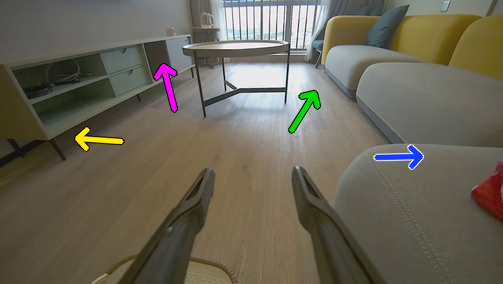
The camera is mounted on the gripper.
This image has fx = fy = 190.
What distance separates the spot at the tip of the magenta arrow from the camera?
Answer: 6.5 ft
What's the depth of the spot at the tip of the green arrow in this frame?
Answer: 5.9 ft
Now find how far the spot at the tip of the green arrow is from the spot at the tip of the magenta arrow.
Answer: 5.1 ft
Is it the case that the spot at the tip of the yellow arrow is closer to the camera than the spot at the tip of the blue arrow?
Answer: no
